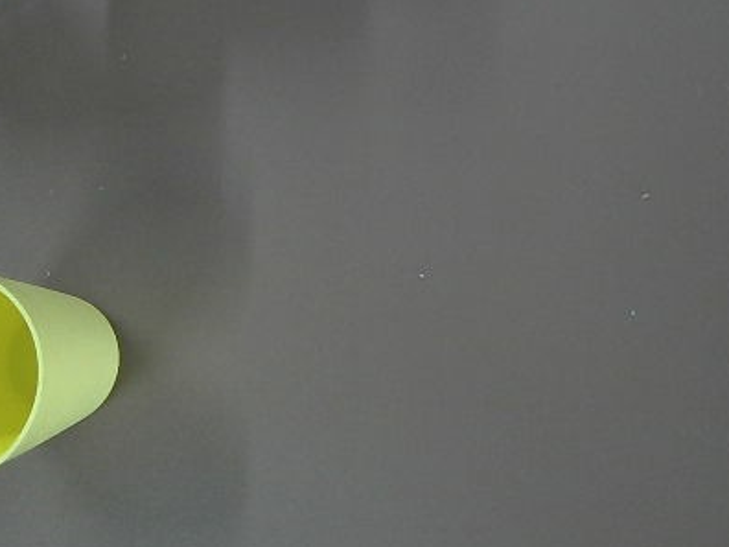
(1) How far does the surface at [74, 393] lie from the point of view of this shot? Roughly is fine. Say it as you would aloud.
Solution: Three hundred fifty-one millimetres
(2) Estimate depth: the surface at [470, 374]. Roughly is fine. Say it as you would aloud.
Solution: Three hundred sixty-seven millimetres
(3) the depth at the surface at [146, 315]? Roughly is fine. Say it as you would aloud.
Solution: Three hundred ninety-four millimetres
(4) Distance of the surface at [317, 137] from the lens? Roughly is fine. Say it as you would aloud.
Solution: Three hundred eighty-three millimetres
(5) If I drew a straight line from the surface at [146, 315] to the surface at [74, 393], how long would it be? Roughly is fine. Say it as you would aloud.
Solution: Fifty-four millimetres
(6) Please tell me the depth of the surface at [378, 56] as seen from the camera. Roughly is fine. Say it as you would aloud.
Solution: Three hundred seventy-nine millimetres
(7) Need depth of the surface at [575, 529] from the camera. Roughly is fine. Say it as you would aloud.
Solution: Three hundred fifty-eight millimetres
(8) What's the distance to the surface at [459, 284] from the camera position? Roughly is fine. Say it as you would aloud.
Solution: Three hundred seventy millimetres
